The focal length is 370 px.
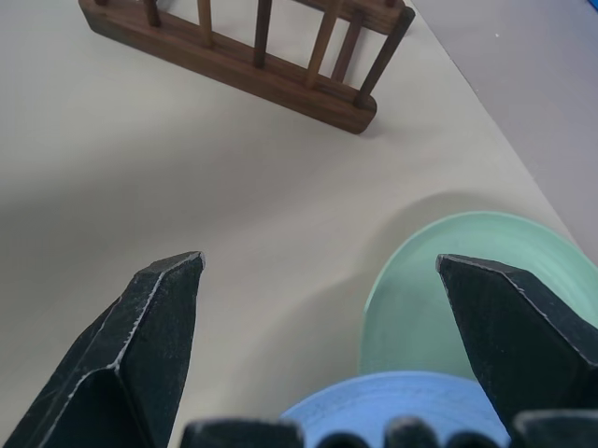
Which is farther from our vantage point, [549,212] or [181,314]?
[549,212]

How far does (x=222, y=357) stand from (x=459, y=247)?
0.516 ft

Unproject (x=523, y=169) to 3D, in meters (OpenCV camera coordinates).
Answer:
(0.180, -0.043, 0.284)

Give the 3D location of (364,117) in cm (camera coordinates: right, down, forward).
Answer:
(4.7, -7.0, 23.8)

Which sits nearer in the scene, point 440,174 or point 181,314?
point 181,314

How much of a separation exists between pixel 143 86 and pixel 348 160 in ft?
0.472

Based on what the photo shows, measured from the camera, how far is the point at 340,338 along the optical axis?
0.686 ft

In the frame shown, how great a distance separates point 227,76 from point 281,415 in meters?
0.203

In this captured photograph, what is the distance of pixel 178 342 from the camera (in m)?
0.080

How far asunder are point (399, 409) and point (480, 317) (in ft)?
0.373

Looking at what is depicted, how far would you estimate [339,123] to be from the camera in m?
0.247

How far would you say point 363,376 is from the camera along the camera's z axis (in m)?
0.180

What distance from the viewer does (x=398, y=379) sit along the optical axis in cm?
17.8

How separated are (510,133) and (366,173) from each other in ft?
0.446

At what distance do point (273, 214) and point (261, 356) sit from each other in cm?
8.3

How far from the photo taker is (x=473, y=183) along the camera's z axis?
0.884 feet

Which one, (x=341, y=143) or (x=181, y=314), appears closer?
(x=181, y=314)

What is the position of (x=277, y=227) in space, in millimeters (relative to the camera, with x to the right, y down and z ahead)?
(-9, 1, 226)

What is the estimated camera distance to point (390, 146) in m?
0.261

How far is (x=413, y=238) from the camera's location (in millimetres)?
216

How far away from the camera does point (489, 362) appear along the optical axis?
0.262 ft
